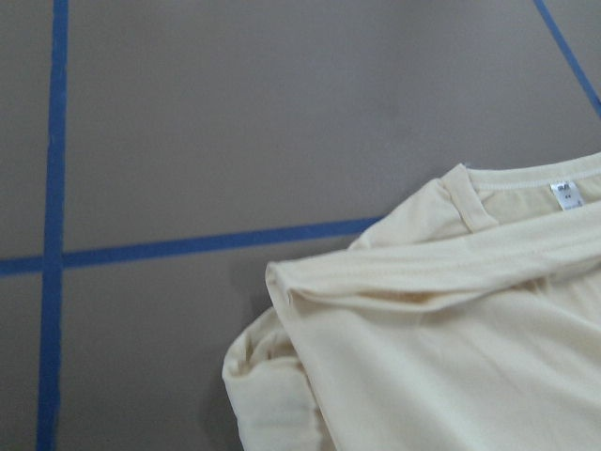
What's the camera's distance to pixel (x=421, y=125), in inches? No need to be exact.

12 in.

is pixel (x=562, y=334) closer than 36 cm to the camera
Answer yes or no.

Yes.

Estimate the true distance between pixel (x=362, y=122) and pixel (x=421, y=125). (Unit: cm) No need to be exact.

4 cm.

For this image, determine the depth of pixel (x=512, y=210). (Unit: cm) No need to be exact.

29 cm.

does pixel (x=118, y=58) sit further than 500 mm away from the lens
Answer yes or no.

No.

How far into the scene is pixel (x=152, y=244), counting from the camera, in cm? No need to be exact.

25 cm.

